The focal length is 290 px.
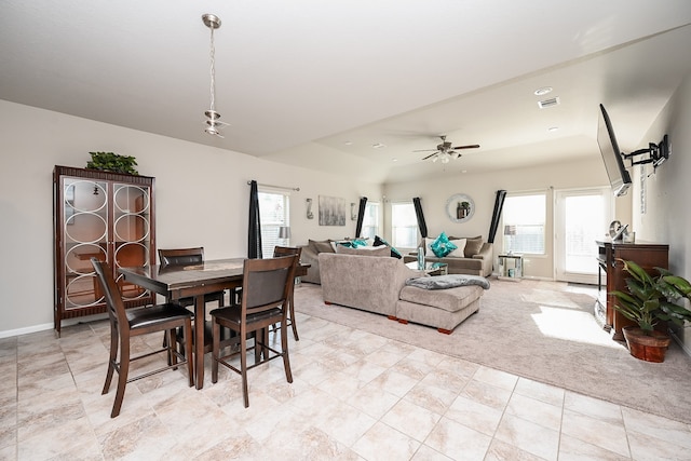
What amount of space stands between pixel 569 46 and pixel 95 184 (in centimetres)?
491

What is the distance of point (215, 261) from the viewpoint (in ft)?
10.6

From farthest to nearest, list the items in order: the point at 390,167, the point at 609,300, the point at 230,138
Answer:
the point at 390,167, the point at 230,138, the point at 609,300

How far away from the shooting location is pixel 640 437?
1626 mm

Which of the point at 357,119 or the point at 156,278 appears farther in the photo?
the point at 357,119

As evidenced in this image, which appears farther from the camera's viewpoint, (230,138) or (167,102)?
(230,138)

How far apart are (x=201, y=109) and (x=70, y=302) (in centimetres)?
266

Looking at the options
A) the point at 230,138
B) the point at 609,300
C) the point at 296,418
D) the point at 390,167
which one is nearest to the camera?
the point at 296,418

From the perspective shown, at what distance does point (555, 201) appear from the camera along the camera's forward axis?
6.38m

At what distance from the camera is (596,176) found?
19.4ft

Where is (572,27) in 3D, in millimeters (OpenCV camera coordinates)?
(1606, -1434, 2027)

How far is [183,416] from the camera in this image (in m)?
1.84

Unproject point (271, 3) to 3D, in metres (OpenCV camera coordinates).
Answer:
(-0.47, -1.45, 1.83)

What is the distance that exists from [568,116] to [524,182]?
2.76 m

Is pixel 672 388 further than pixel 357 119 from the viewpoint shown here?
No

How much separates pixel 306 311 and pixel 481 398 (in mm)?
2606

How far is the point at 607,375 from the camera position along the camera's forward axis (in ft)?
7.55

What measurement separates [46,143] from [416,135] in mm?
5223

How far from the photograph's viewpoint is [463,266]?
6.40 metres

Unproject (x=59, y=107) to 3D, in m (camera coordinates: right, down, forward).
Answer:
(-3.33, -1.43, 3.34)

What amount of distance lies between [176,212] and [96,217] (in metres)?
1.13

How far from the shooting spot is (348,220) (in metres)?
7.95

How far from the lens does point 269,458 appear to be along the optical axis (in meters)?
1.50
